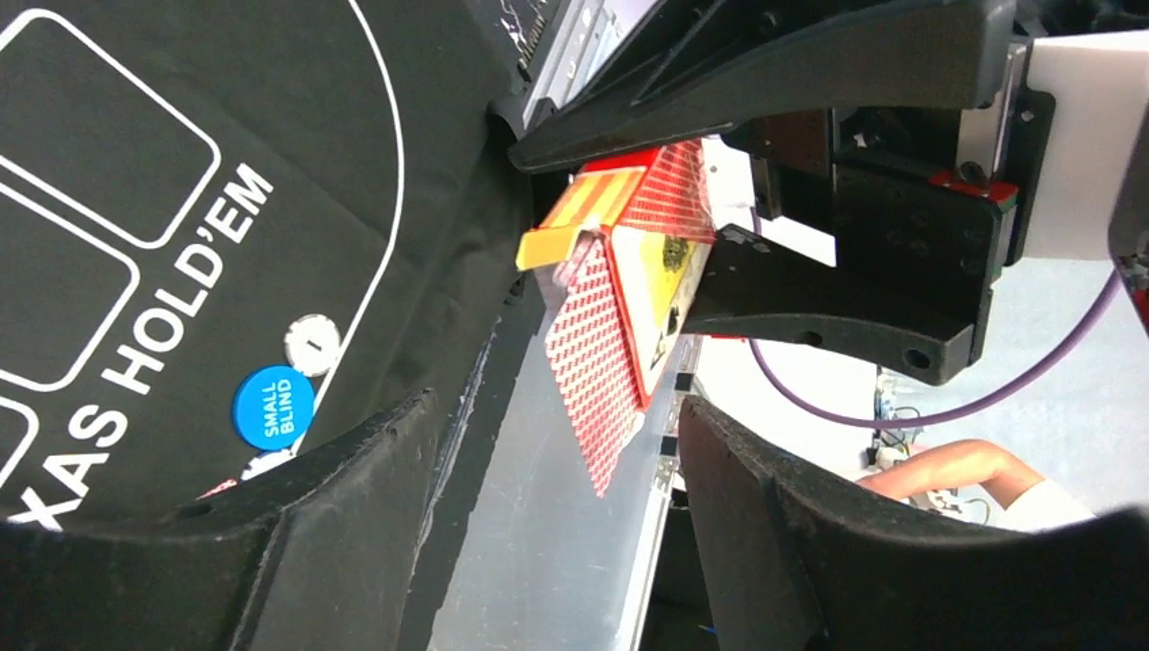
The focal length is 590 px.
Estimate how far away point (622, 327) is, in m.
0.15
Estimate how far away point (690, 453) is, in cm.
13.5
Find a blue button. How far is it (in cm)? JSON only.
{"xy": [273, 410], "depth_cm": 34.8}
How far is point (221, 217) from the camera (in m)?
0.32
